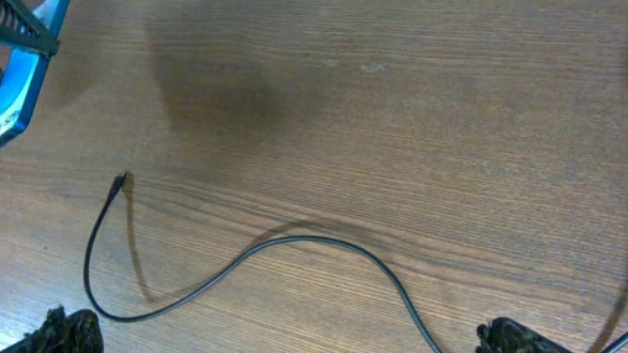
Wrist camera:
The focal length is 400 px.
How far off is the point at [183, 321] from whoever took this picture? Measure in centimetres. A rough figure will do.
Its depth is about 34 cm.
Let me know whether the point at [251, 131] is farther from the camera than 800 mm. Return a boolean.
false
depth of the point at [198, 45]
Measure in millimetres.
Close to 422 mm.
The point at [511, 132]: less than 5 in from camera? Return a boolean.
false
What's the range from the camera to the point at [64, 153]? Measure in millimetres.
I'd estimate 429 mm.
